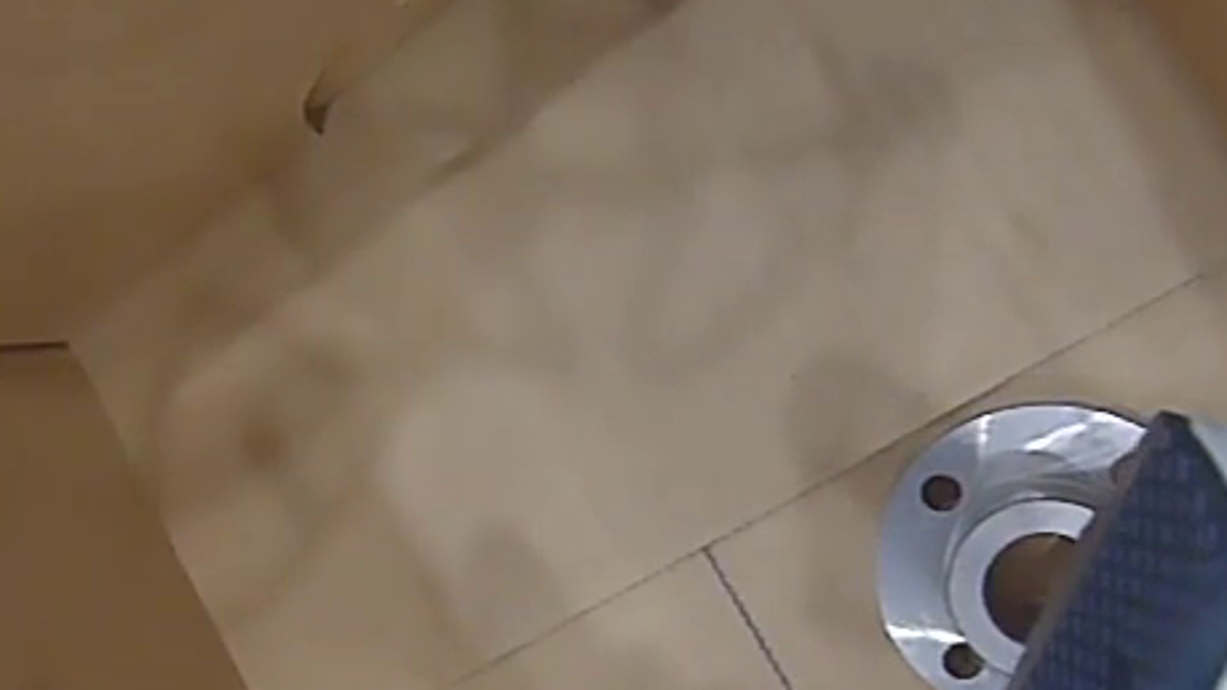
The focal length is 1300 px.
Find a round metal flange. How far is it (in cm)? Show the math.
Location: (1006, 490)
Edge pixels: (910, 661), (1049, 405)
Span in pixels = √((1049 − 910)² + (661 − 405)²) = 291 px
Physical span ≈ 5.0 cm
Distance from the camera = focal length × physical span ÷ span in pixels = 1300 × 5.0 ÷ 291 = 22.3 cm
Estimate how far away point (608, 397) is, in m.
0.258
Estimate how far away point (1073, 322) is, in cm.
22.2
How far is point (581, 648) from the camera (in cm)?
26.6
